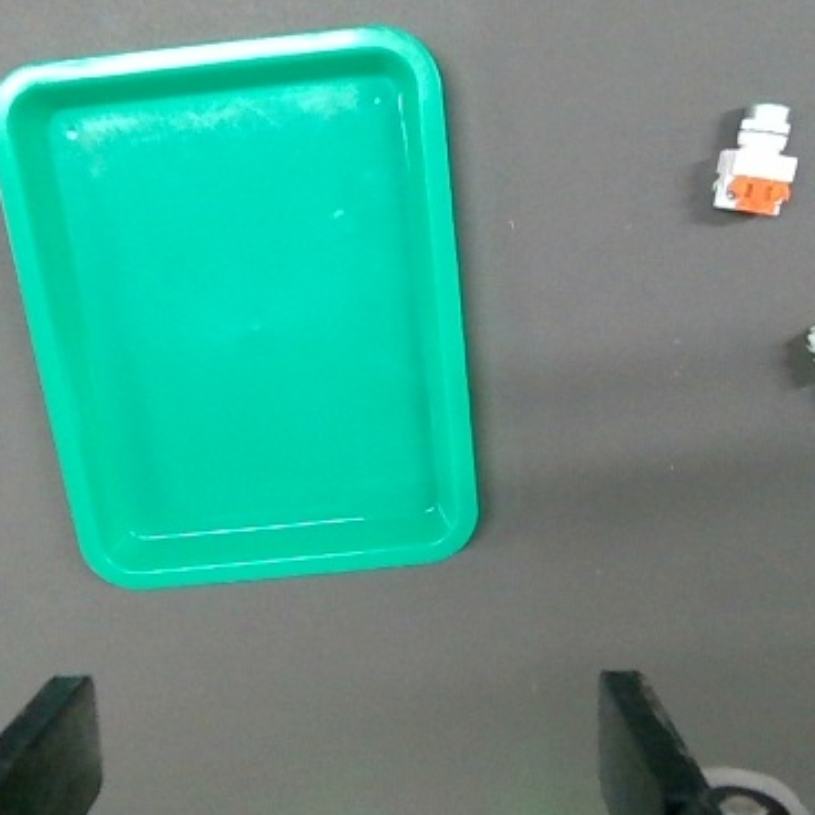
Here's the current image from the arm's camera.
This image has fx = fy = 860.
Can you estimate how wide the empty green tray @ (233, 308) actually is? Roughly is fine.
That'd be about 26 centimeters.

